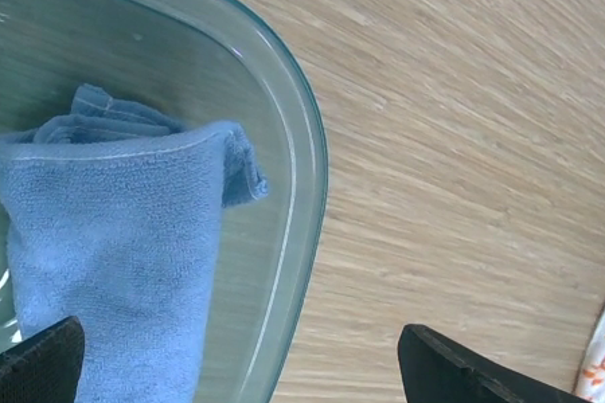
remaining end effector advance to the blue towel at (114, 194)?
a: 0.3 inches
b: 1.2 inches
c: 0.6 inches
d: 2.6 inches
d
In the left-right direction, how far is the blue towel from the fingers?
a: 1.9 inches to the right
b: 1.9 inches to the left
b
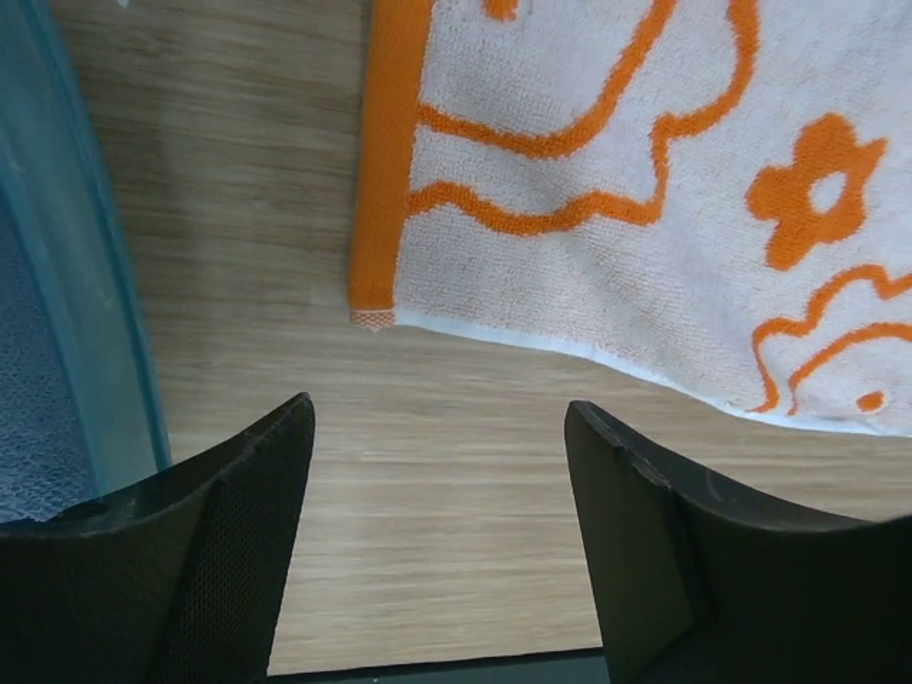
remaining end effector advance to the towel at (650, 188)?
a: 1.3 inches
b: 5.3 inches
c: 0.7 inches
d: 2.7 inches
d
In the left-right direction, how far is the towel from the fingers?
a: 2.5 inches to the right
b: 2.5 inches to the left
a
